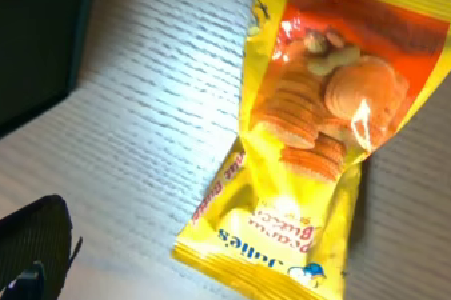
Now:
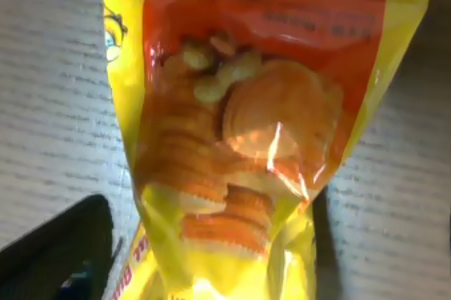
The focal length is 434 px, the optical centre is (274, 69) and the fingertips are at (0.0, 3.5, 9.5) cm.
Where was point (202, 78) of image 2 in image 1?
[315, 58]
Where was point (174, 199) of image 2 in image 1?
[279, 135]
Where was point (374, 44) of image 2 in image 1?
[435, 58]
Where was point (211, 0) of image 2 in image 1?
[332, 8]
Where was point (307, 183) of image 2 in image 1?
[371, 141]
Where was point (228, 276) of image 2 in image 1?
[306, 192]
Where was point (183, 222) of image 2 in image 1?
[282, 151]
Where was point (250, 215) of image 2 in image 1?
[329, 154]
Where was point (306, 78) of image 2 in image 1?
[386, 71]
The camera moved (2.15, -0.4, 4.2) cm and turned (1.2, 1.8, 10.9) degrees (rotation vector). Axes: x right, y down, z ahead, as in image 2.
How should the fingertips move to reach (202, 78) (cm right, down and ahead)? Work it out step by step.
In image 1: (315, 58)
Lens distortion: small
Without the rotation = (315, 58) rotated by (-1.2, -1.8, -10.9) degrees = (299, 61)
Shift in x = 299 - 202 = 97 px
Pixels from centre = 299 - 274 = 25 px
Depth = (focal length * move right - pixels from centre * move ahead) / shift = (434 * 2.15 - 25 * 4.2) / 97 = (933.1 - 105) / 97 = 828.1 / 97 = 8.5 cm
Right of the camera = (x - centre x) * depth / focal length = (202 - 274) * 8.5 / 434 = -1.4 cm
Down from the camera = (y - centre y) * depth / focal length = (78 - 69) * 8.5 / 434 = 0.2 cm
From the fingertips = (right, down, depth) - fingertips = (-1.4, 0.2, 8.5) - (0.0, 3.5, 9.5) = (-1.4, -3.3, -1.0) cm
If I closed now, would that point be between the fingertips? no
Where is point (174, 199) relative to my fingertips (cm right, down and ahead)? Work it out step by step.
In image 1: (279, 135)
Lens distortion: small
Without the rotation = (279, 135) rotated by (-1.2, -1.8, -10.9) degrees = (279, 143)
Shift in x = 279 - 174 = 105 px
Pixels from centre = 279 - 274 = 5 px
Depth = (focal length * move right - pixels from centre * move ahead) / shift = (434 * 2.15 - 5 * 4.2) / 105 = (933.1 - 21) / 105 = 912.1 / 105 = 8.7 cm
Right of the camera = (x - centre x) * depth / focal length = (174 - 274) * 8.7 / 434 = -2.0 cm
Down from the camera = (y - centre y) * depth / focal length = (199 - 69) * 8.7 / 434 = 2.6 cm
From the fingertips = (right, down, depth) - fingertips = (-2.0, 2.6, 8.7) - (0.0, 3.5, 9.5) = (-2.0, -0.9, -0.8) cm
If I closed now, would that point be between the fingertips? maybe
